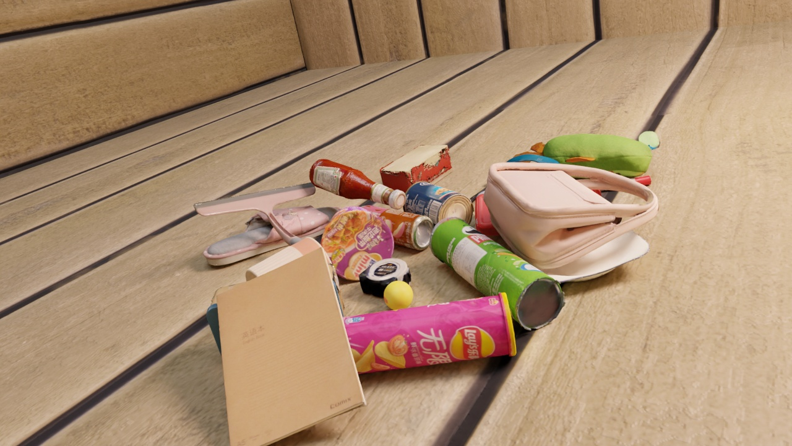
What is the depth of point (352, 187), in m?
1.01
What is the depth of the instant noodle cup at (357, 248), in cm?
90.5
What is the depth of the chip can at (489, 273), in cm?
76.8
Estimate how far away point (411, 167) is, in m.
1.18
